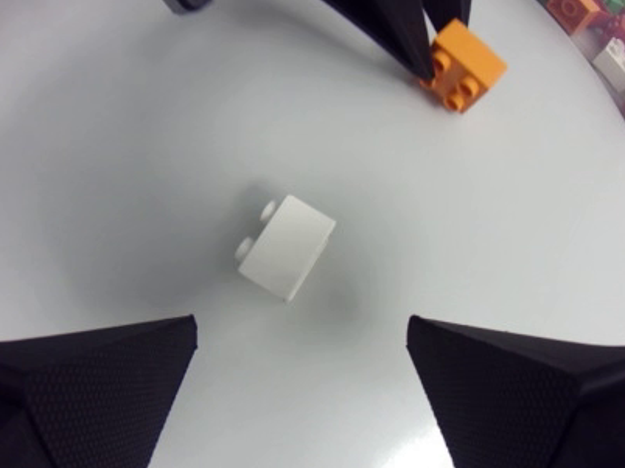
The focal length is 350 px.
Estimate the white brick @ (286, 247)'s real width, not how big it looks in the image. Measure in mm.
That'd be about 20 millimetres.
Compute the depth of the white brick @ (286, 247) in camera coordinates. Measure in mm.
Depth: 115 millimetres.
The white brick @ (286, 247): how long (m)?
Roughly 0.031 metres at its longest.
